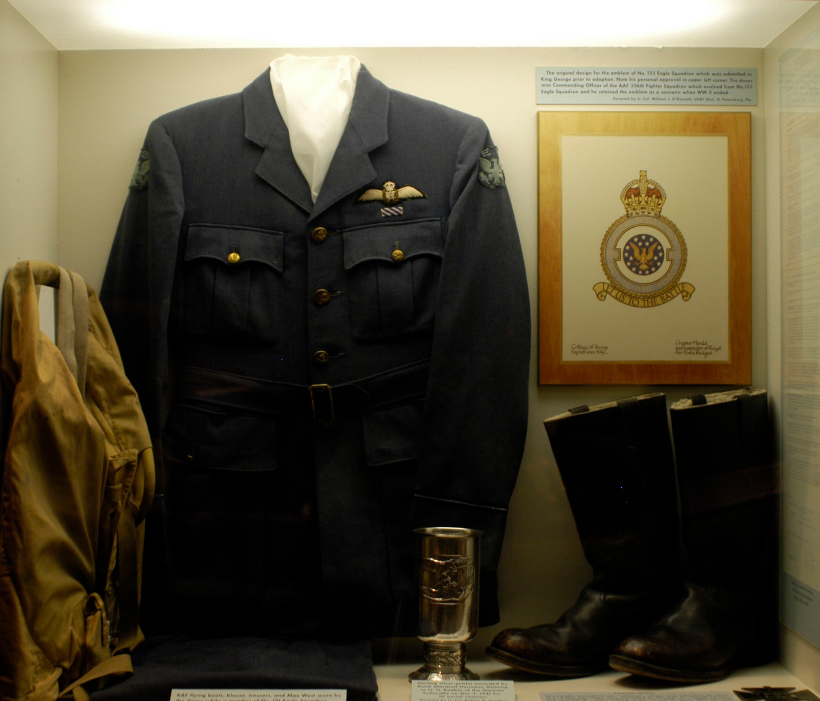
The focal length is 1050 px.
Between the blue informational placard at (645, 85) and the black leather flying boot at (717, 545), the one that would be longer end to end is the black leather flying boot.
The estimate for the length of the jacket sleeve at (476, 362) is 2.0 feet.
The black leather flying boot at (717, 545) measures 0.4 feet across.
